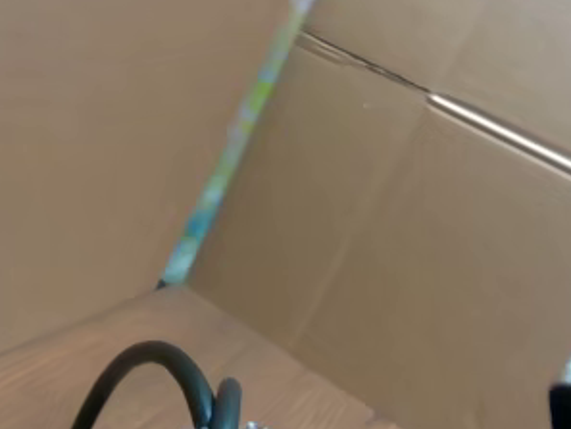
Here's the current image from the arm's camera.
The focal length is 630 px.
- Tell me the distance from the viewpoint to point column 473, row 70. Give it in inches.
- 33.4 in.
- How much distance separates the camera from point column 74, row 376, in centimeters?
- 70.5 cm.
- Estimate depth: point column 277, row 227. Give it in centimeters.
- 97.7 cm.
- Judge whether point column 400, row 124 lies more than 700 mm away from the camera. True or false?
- True.
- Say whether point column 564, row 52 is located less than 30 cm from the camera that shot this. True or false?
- False.
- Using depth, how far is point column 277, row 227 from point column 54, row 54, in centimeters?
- 51.2 cm.
